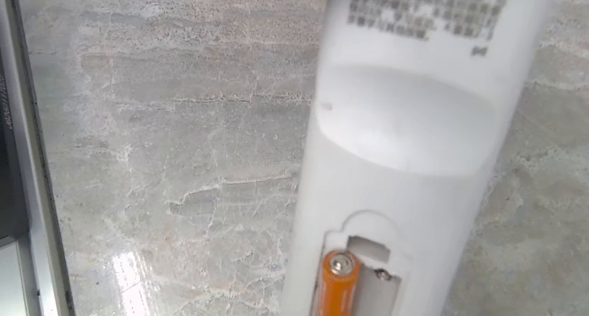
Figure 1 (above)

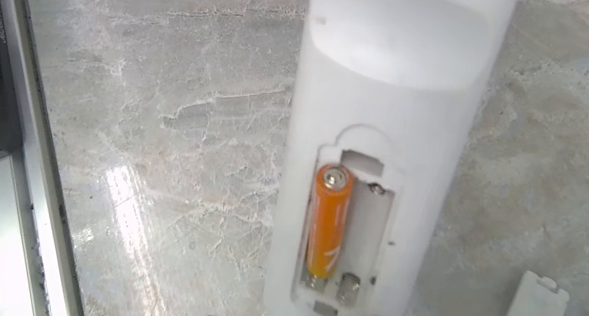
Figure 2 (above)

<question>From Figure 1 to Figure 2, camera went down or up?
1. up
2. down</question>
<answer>2.</answer>
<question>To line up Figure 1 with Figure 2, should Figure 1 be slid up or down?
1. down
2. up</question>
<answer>2.</answer>
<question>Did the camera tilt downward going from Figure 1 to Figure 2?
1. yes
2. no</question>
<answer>1.</answer>
